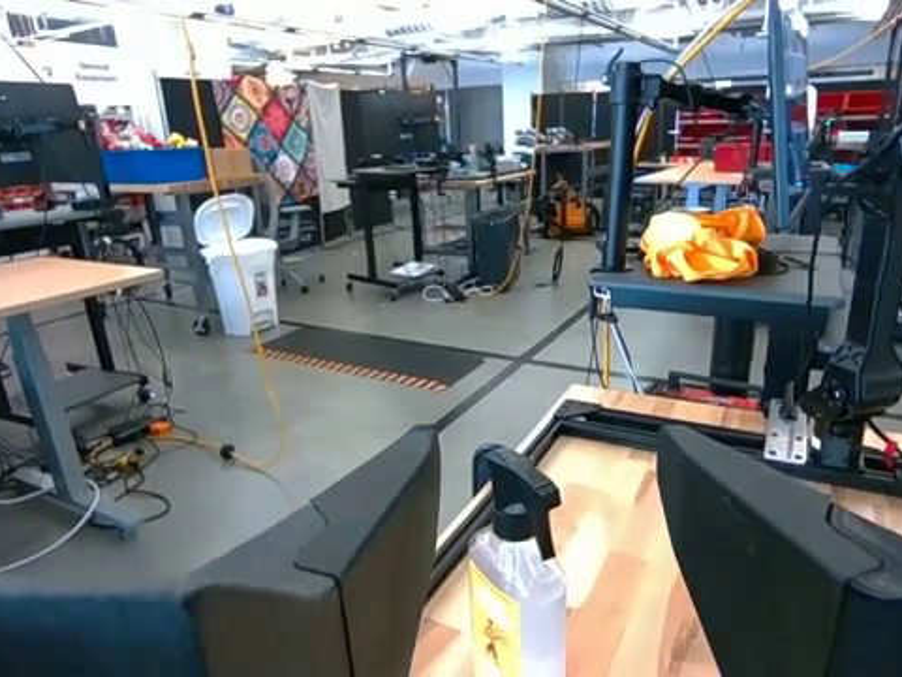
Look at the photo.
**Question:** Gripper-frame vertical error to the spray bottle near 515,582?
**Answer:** 246 mm down

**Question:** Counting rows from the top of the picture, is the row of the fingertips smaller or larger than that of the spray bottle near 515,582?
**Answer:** smaller

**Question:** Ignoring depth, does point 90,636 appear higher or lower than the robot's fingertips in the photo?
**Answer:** lower

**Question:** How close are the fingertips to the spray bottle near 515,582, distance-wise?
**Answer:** 348 mm

